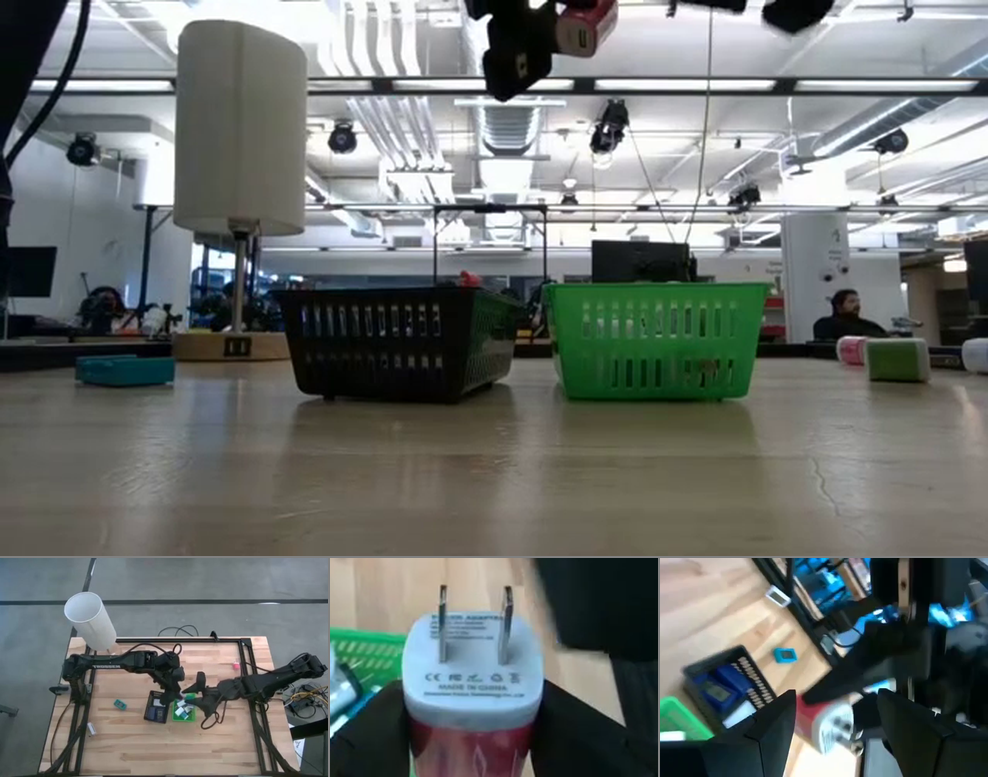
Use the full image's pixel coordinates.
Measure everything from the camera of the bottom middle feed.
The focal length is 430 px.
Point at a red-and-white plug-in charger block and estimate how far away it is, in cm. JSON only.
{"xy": [472, 700], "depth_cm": 8.1}
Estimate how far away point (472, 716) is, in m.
0.08
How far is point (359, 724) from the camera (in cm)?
7.8
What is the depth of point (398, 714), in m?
0.08
